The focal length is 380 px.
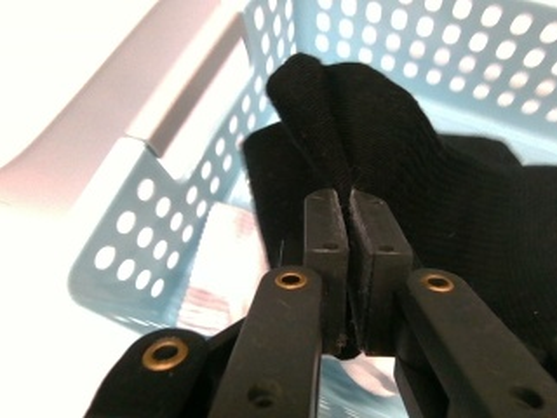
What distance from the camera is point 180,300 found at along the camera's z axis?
0.197 metres

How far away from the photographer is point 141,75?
0.205m

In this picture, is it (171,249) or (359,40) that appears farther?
(359,40)

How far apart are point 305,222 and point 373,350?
32mm

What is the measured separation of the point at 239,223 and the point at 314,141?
7.7 cm

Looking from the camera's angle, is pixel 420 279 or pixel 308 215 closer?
pixel 420 279

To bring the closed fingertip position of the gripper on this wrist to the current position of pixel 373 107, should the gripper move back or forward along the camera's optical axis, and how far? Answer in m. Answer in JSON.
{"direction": "forward", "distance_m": 0.042}

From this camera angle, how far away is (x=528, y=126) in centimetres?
22.1

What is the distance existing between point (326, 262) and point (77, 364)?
177 millimetres

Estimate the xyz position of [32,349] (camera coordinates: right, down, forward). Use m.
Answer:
(-0.125, 0.072, 0.203)

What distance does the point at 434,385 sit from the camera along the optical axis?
6.4 cm

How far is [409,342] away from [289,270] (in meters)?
0.027

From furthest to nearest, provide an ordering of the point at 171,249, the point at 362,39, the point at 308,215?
the point at 362,39, the point at 171,249, the point at 308,215

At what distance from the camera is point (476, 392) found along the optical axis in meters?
0.046

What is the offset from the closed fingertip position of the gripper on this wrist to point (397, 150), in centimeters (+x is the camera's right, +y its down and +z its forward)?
(2.6, -2.8, 2.6)

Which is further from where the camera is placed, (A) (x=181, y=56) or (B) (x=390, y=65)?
(B) (x=390, y=65)

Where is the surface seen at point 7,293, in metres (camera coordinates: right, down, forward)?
(-0.145, 0.046, 0.216)

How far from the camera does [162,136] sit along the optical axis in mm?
155

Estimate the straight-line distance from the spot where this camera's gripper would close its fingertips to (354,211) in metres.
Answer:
0.017

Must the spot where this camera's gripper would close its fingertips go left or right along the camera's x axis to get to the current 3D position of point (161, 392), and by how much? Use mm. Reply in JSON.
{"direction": "left", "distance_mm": 34}

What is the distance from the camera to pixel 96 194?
5.55 inches

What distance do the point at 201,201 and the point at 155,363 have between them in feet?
0.471

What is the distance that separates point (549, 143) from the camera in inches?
8.70

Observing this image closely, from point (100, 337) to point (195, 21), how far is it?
0.584 ft

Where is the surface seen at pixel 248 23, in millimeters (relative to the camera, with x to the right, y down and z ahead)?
(-14, -90, 185)

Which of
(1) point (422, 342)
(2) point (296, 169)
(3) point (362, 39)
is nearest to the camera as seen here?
(1) point (422, 342)

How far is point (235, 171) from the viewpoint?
0.223 meters
